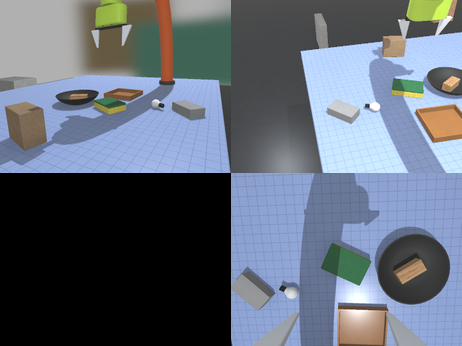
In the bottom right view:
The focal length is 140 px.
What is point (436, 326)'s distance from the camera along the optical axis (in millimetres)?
361

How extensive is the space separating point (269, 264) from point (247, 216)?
0.126 metres

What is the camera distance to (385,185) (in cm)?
31.9

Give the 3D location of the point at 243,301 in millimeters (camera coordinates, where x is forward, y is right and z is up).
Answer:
(374, -272, -111)

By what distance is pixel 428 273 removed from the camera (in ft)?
1.101

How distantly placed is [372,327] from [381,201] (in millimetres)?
324

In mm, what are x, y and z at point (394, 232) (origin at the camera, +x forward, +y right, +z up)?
(333, 116, 65)

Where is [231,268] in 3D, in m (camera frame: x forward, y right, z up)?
(0.362, -0.294, -0.022)

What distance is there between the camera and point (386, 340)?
352 millimetres

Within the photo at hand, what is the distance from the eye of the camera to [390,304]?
35.8cm

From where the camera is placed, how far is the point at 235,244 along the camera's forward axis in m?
0.353

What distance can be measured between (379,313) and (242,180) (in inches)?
18.41

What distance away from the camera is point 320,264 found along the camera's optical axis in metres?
0.351

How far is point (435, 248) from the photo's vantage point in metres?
0.311

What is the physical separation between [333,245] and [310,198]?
0.417 ft

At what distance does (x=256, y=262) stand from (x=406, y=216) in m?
0.389

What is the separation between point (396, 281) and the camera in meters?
0.345

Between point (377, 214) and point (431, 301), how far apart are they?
26.4cm
